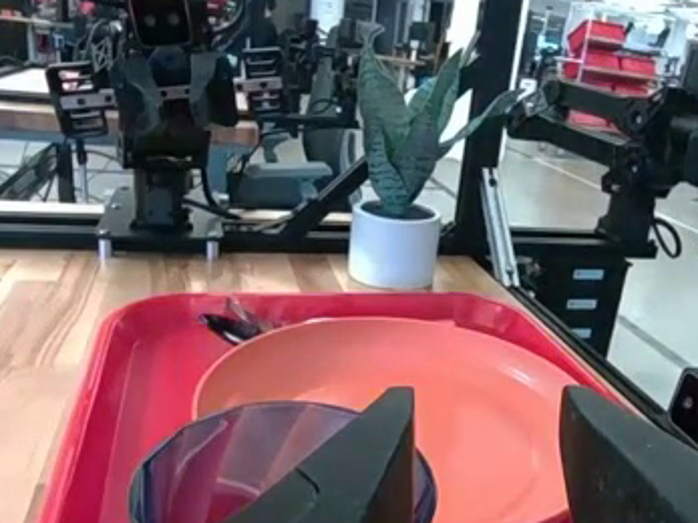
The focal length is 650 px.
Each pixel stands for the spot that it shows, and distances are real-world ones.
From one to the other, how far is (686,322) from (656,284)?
45.1 cm

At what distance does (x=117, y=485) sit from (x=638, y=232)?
74.7 cm

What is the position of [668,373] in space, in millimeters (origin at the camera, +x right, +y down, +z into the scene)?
(1207, 419, 2304)

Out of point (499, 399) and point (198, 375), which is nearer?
point (499, 399)

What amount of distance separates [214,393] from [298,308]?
190 mm

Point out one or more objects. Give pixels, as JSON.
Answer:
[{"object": "cup", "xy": [272, 479]}]

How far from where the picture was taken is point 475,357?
491 mm

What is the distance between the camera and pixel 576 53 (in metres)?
4.372

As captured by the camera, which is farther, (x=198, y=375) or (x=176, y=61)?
(x=176, y=61)

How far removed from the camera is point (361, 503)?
0.066 metres

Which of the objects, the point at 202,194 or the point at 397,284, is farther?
the point at 202,194

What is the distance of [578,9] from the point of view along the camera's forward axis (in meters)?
4.292

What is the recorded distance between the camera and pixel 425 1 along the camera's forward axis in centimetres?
423.6

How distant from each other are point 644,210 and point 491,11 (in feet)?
1.138

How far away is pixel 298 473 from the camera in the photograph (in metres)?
0.073

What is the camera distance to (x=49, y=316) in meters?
0.574

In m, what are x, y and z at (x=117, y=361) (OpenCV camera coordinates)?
(-0.162, 0.072, 0.485)

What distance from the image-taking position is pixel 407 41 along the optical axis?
430.2 cm
